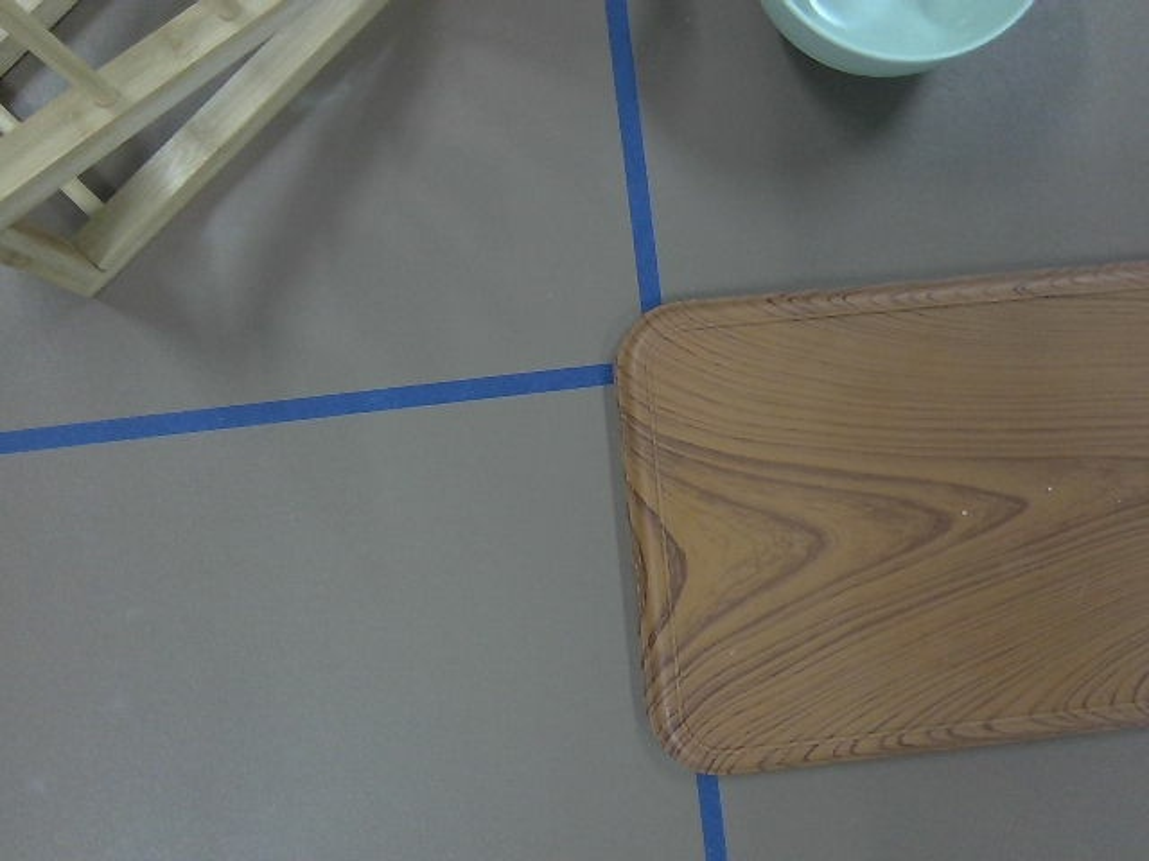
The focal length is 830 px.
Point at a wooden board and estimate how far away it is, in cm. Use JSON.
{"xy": [887, 483], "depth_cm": 38.3}
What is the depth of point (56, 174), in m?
0.30
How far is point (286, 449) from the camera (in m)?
0.39
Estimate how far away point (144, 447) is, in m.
0.39
